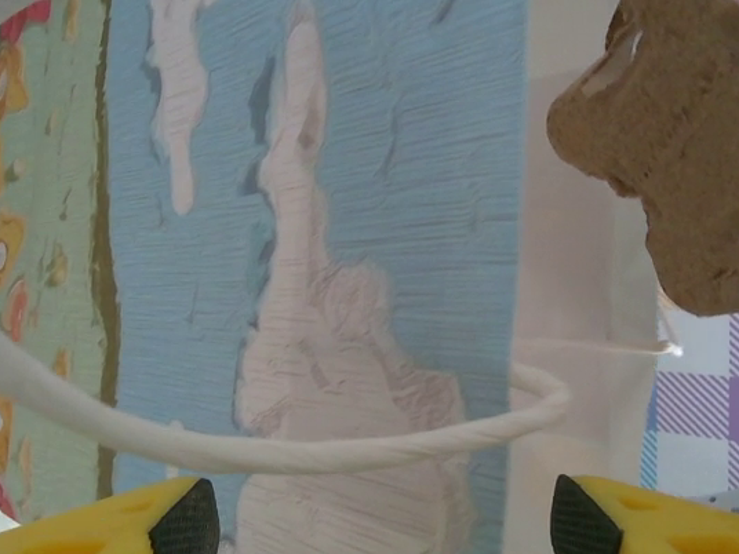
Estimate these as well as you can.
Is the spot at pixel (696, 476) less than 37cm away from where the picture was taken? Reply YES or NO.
NO

